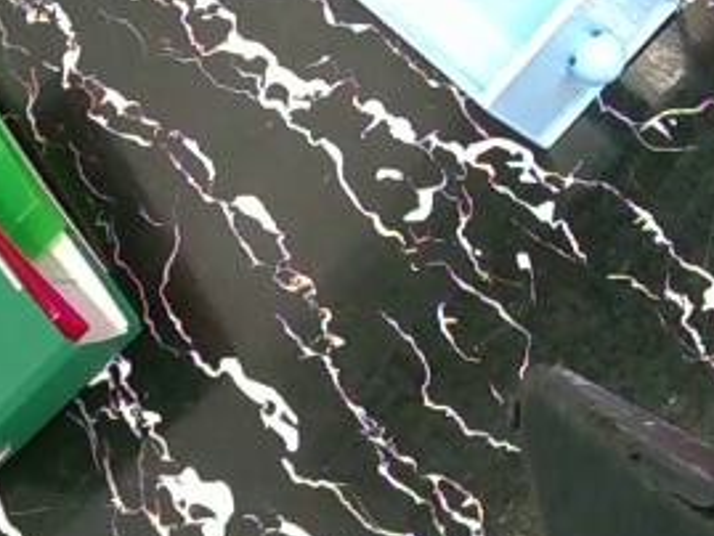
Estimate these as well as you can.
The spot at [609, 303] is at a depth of 15.8 inches.
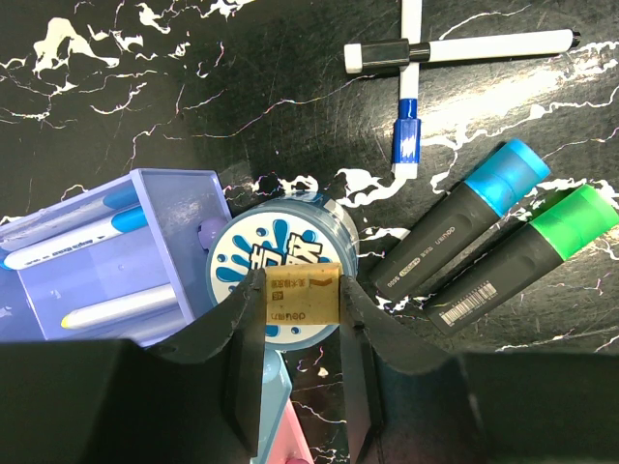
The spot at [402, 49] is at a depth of 7.0 inches.
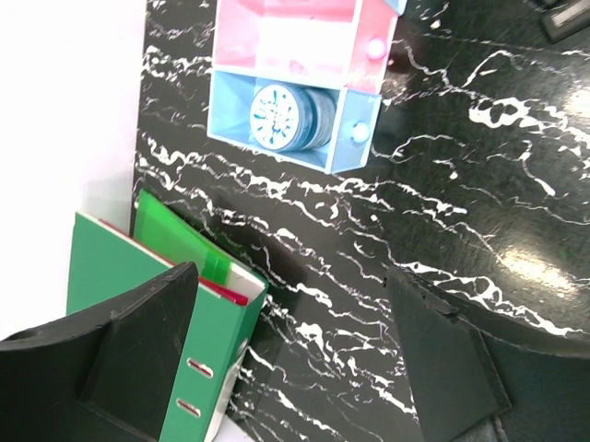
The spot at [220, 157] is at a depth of 19.7 inches.
